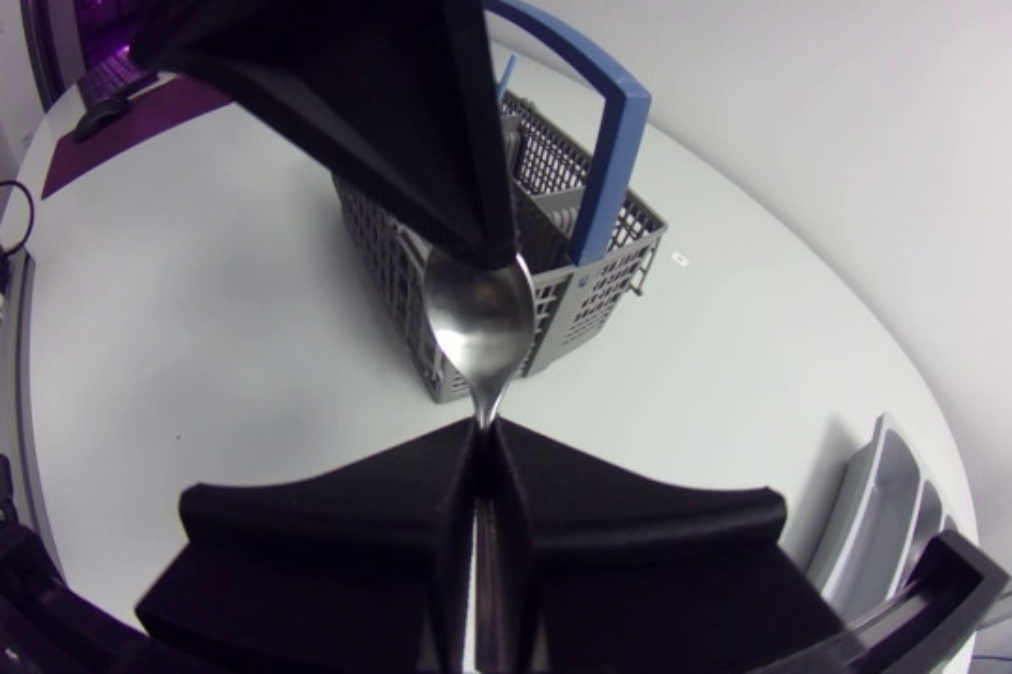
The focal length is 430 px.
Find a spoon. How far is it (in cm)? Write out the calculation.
Pixel: (479, 301)
Opposite edges: (438, 340), (532, 340)
Size in the image = 532 - 438 = 94 px
True size ~ 2.3 cm
Depth = focal length * true size / size in the image = 430 * 2.3 / 94 = 10.5 cm
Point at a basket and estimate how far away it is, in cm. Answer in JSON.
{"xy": [579, 290], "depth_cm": 22.5}
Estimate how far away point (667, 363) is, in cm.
32.8
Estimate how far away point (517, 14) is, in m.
0.17
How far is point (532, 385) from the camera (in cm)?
29.7
